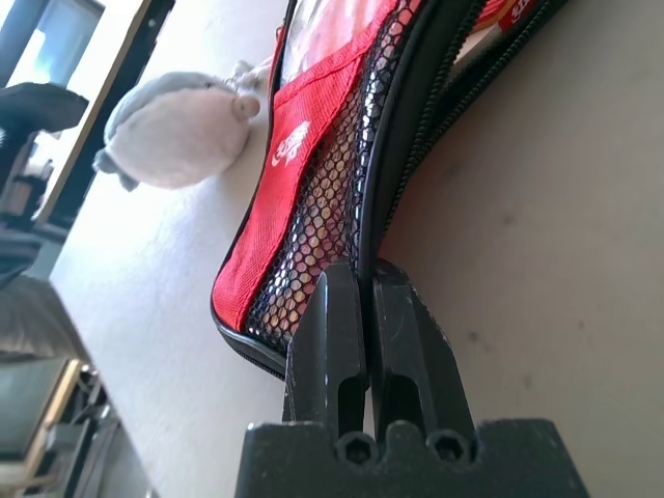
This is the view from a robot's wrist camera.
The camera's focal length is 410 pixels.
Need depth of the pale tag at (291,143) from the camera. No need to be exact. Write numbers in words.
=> seventeen centimetres
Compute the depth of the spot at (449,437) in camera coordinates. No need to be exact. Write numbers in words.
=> six centimetres
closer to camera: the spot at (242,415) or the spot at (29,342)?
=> the spot at (242,415)
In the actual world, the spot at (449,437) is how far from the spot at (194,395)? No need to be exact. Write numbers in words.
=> eighteen centimetres
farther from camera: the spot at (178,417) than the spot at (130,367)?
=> nope
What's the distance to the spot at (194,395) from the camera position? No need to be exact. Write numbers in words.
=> twenty-one centimetres
